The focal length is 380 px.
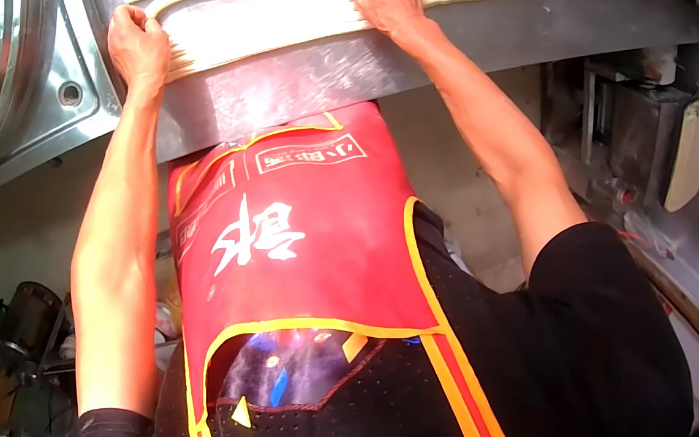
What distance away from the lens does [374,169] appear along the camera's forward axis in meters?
0.401

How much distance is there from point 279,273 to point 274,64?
15.94 inches

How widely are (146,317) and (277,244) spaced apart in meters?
0.157

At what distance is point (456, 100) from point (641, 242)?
168.0 centimetres

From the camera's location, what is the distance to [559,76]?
5.107 feet

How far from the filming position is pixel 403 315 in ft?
0.745

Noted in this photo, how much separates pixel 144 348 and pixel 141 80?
30.3 centimetres

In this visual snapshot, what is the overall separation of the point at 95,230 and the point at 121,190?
5.0cm

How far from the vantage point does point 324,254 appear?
0.846ft

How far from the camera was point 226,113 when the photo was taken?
21.58 inches

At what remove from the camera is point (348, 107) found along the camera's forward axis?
0.578 metres

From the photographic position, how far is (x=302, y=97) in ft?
1.846

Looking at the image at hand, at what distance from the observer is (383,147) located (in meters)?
0.463

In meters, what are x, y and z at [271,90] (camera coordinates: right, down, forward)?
(-0.117, -0.195, 0.544)

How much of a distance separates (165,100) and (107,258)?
1.054ft

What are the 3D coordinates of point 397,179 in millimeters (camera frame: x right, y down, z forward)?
(51, -42, 401)

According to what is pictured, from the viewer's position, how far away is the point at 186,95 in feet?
1.710

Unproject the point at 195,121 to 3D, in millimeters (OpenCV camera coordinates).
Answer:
(-243, -152, 546)
